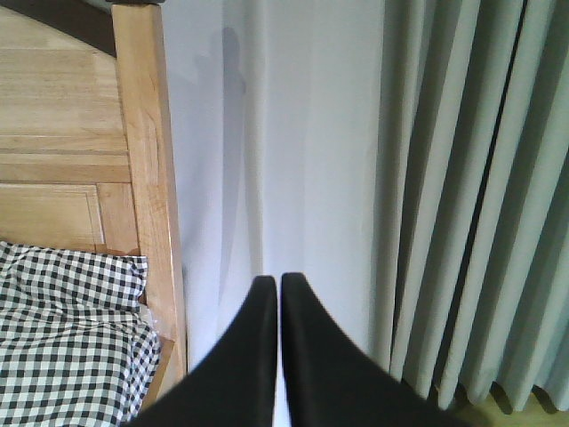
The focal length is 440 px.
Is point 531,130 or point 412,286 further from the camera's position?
point 412,286

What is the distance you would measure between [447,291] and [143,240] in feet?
2.37

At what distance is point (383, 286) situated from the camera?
41.66 inches

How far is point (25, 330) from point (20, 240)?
20.8 cm

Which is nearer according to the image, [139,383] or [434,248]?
[139,383]

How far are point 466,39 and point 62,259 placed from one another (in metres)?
0.86

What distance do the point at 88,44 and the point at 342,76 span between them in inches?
17.26

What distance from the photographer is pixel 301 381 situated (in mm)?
71

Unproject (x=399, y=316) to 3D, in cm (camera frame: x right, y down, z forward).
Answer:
(30.6, 30.0, 109.1)

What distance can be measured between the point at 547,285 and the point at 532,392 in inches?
16.96

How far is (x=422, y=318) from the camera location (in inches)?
45.15

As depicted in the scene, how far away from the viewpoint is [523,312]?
115.6 cm

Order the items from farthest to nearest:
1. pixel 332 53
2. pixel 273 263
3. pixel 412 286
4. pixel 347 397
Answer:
pixel 412 286
pixel 273 263
pixel 332 53
pixel 347 397

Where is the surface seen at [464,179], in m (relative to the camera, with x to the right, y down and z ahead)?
(0.414, -0.033, 0.969)

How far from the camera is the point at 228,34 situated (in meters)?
0.82

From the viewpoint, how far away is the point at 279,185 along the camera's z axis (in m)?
0.86

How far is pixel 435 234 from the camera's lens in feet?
3.50

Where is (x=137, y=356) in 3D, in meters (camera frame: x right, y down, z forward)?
(-0.229, 0.269, 0.738)

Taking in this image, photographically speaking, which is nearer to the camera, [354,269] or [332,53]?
[332,53]

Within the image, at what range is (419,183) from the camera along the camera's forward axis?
0.98 metres

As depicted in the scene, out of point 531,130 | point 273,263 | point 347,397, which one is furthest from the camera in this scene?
point 531,130

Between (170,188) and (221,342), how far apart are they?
2.415ft

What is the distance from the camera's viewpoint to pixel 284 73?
32.36 inches
